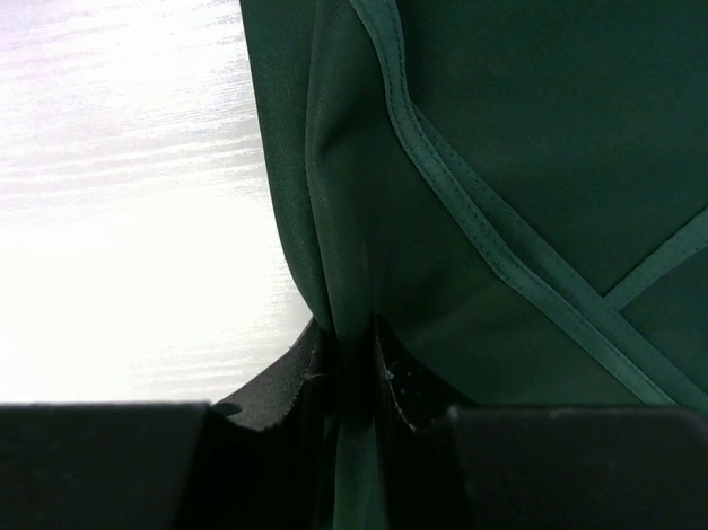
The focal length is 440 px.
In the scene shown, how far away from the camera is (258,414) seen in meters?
0.077

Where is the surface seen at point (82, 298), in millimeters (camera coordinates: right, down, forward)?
(-91, 11, 147)

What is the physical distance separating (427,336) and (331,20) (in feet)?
0.326

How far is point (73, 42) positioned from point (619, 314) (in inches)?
7.36

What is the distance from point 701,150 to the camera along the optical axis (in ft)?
0.425

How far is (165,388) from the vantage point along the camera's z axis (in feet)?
0.514

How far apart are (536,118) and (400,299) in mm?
68

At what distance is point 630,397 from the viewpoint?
15.3cm

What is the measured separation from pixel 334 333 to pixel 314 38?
0.085 metres

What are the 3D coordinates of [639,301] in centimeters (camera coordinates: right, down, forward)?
(9.5, 1.2, 14.5)

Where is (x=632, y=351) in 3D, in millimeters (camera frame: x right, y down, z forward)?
(95, 29, 149)

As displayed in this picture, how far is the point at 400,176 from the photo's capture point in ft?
0.437

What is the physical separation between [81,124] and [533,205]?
139mm

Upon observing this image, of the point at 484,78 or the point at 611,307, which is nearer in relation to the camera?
the point at 484,78

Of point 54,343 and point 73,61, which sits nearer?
point 73,61

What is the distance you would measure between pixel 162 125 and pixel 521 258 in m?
0.118

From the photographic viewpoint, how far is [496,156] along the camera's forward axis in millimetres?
132

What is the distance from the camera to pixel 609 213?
0.447 feet

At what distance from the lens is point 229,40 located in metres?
0.124

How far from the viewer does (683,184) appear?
0.133 meters

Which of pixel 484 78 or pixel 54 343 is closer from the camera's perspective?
pixel 484 78
